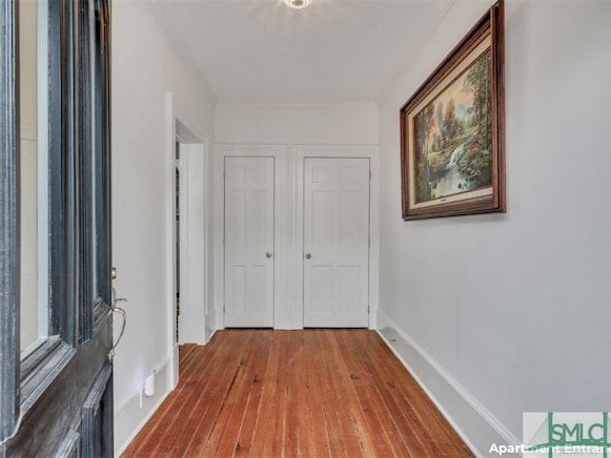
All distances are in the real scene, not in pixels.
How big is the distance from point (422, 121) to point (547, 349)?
5.56 feet

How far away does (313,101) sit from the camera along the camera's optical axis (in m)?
3.54

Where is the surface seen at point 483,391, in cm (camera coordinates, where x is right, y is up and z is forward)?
(90, -83, 169)

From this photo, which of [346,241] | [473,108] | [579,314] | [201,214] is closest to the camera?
[579,314]

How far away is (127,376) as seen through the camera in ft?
5.61

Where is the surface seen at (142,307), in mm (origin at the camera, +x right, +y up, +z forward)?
(-959, -460, 1878)

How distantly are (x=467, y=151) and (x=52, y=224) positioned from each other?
73.8 inches

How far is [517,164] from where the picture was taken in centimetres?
147

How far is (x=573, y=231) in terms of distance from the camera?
46.0 inches

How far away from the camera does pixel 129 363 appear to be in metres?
1.73

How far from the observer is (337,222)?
12.2 feet

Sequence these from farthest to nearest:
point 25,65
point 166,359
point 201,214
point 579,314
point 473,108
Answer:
point 201,214, point 166,359, point 473,108, point 579,314, point 25,65

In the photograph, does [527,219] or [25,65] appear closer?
[25,65]

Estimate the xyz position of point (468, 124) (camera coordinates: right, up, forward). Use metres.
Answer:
(0.89, 0.57, 1.80)

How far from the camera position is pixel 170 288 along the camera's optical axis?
224cm

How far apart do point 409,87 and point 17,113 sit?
9.38 feet

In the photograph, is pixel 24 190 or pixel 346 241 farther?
pixel 346 241

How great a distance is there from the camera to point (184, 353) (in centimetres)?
295

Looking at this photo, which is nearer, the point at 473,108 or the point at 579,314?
the point at 579,314

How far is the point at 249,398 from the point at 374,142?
2872 mm

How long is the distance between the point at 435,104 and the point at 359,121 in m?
1.58

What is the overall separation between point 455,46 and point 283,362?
8.51 ft

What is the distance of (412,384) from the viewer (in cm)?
244
